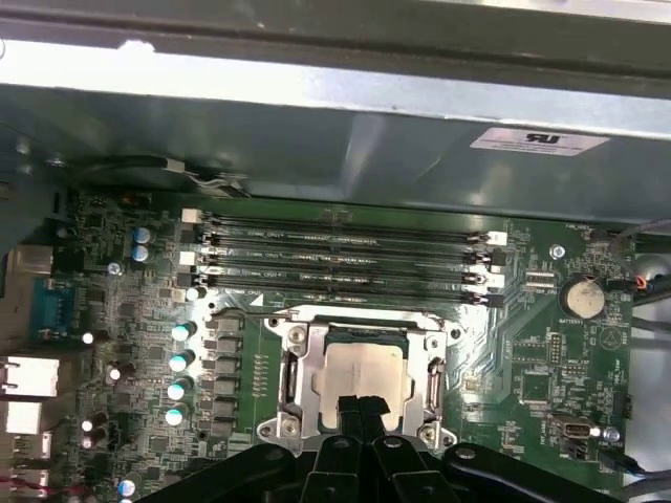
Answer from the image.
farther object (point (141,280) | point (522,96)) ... Point (141,280)
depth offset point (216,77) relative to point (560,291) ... -15.3 centimetres
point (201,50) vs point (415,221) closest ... Point (201,50)
